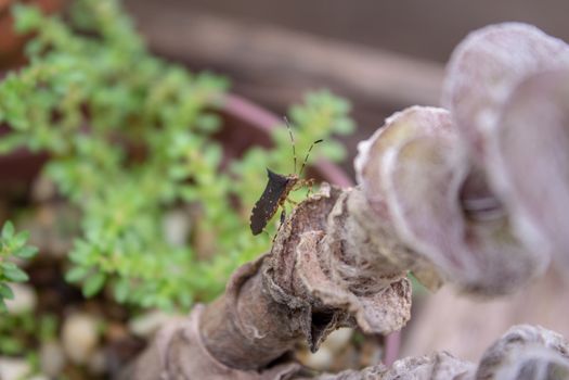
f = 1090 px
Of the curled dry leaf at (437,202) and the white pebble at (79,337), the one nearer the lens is the curled dry leaf.
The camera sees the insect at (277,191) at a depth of 0.17 meters.
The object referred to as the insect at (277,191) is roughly 0.02 meters long.
